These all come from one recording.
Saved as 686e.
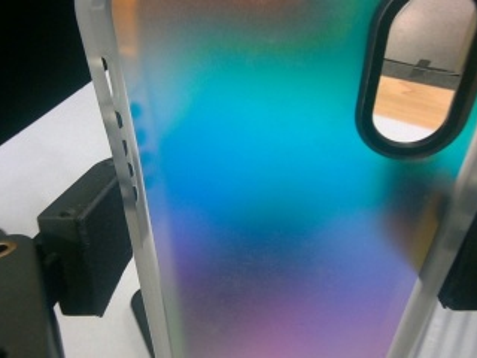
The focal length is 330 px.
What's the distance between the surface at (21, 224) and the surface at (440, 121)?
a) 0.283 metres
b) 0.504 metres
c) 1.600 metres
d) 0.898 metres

b) 0.504 metres

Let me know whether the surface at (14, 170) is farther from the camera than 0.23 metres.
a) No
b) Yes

b) Yes

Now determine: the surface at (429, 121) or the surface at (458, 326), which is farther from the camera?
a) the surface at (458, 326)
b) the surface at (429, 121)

b) the surface at (429, 121)

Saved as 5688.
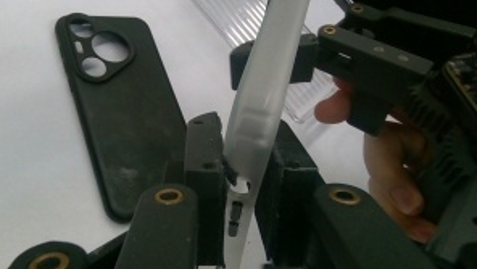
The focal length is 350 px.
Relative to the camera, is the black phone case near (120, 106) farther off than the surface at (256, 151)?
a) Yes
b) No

a) Yes

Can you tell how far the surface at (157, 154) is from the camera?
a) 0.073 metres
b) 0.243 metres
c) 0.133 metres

b) 0.243 metres

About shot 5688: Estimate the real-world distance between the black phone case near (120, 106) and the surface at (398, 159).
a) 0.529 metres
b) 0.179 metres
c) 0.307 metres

b) 0.179 metres

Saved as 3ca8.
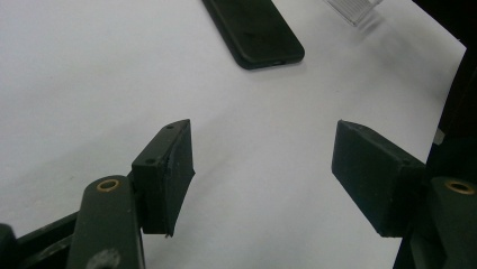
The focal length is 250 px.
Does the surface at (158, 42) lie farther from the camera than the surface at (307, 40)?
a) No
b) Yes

a) No

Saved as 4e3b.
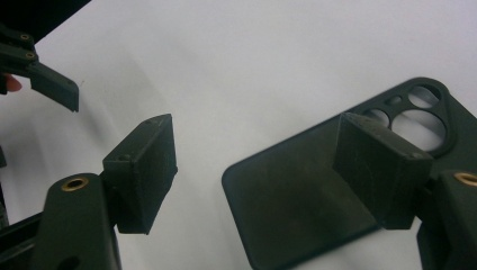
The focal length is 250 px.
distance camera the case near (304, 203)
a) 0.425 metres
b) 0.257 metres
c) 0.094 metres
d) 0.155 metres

d) 0.155 metres

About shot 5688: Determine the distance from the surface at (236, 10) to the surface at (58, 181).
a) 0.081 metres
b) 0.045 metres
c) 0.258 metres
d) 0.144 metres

c) 0.258 metres

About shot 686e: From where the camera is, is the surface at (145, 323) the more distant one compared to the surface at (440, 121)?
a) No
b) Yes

a) No

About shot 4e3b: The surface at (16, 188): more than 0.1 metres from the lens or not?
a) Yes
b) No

a) Yes

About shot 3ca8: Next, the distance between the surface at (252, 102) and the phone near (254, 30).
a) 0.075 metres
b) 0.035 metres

a) 0.075 metres

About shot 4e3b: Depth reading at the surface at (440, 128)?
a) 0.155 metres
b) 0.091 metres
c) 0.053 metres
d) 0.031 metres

a) 0.155 metres

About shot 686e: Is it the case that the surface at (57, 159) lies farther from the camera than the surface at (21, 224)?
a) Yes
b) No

a) Yes

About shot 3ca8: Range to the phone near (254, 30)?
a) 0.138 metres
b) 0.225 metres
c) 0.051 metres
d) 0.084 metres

b) 0.225 metres

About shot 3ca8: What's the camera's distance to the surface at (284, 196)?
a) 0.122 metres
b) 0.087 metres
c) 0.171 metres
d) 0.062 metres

c) 0.171 metres

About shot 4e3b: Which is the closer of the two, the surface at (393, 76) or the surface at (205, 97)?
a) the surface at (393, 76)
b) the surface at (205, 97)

a) the surface at (393, 76)

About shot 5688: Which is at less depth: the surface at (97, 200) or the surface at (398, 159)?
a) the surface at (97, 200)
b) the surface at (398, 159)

b) the surface at (398, 159)

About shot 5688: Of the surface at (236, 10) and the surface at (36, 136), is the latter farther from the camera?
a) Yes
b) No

b) No

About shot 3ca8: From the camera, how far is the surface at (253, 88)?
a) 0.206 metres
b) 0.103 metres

a) 0.206 metres

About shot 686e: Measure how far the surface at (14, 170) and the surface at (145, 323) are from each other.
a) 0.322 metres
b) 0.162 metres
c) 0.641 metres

a) 0.322 metres

